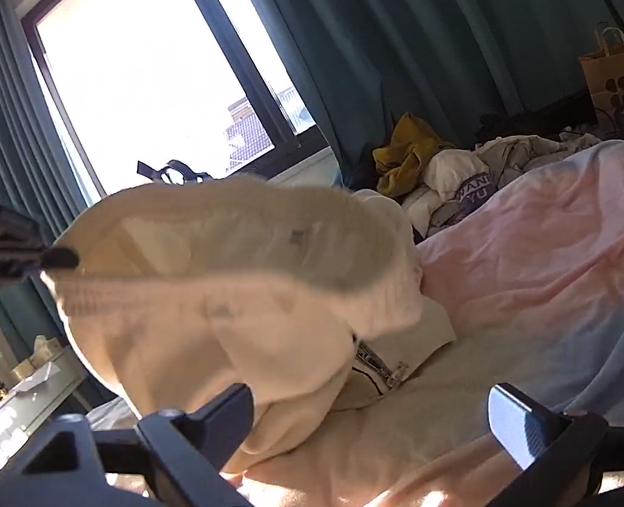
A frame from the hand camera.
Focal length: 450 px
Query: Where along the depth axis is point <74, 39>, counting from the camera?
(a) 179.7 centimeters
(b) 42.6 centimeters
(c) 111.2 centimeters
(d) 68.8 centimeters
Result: (a)
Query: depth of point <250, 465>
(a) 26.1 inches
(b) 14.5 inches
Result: (b)
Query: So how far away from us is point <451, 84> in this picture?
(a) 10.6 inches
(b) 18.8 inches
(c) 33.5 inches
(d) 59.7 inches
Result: (d)
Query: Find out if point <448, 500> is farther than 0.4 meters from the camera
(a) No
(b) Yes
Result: (a)
